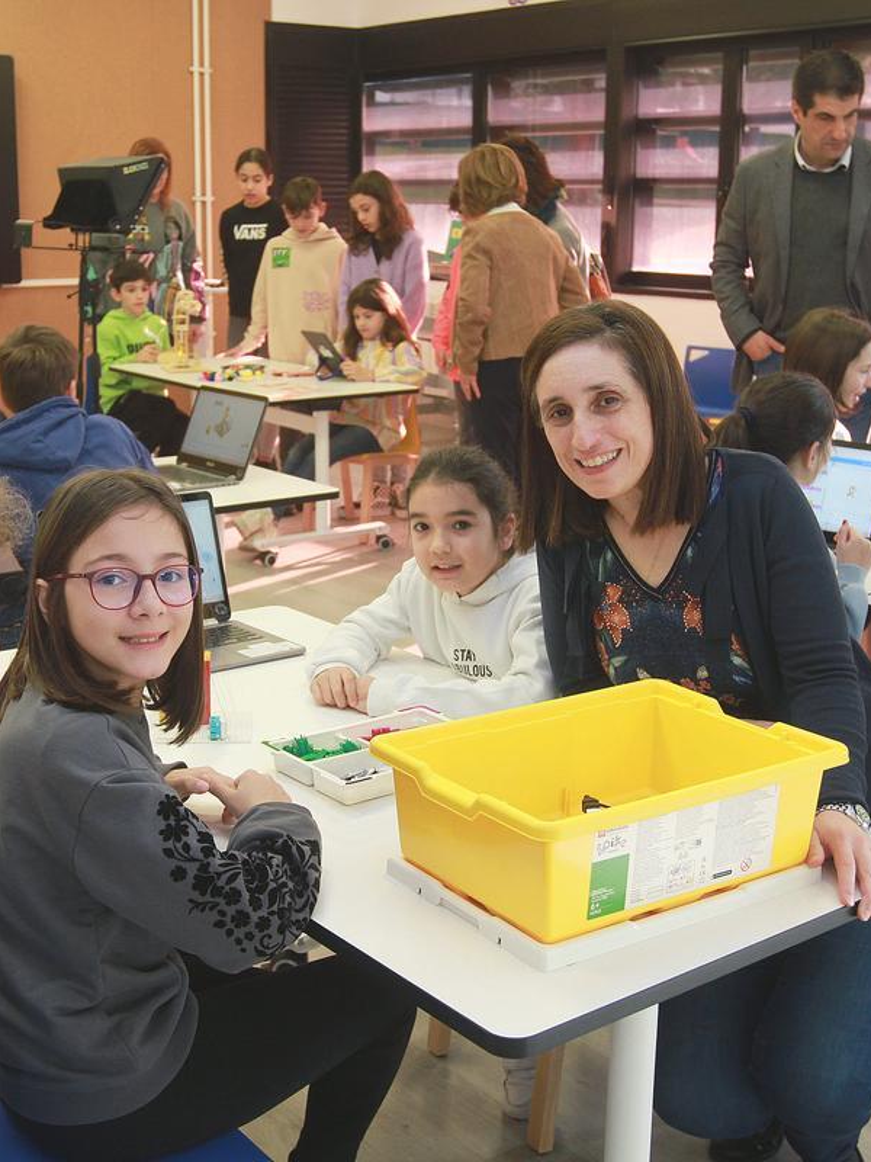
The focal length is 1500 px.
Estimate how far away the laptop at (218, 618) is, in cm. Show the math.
Opposite edges: (207, 492), (242, 668)
Actual span ~ 34.4 cm
Span in pixels = sqrt((242 - 207)**2 + (668 - 492)**2) = 179 px
Depth = focal length * actual span / span in pixels = 1500 * 34.4 / 179 = 288.3 cm
